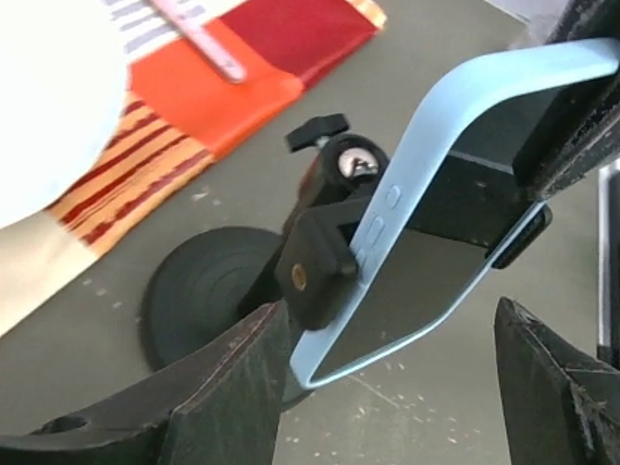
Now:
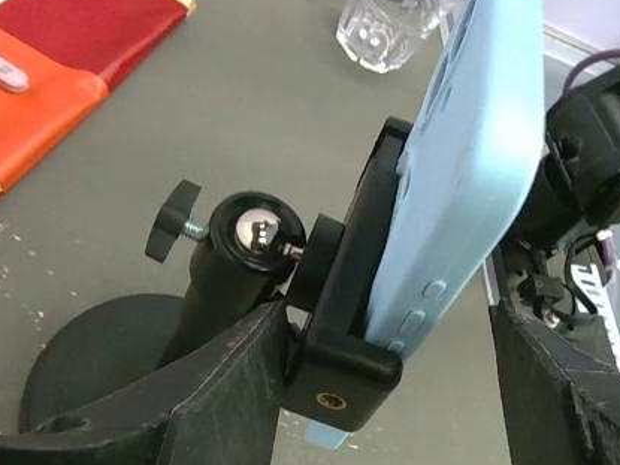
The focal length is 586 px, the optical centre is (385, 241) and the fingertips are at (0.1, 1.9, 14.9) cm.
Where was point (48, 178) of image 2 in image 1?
[247, 157]
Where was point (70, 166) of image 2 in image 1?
[265, 150]
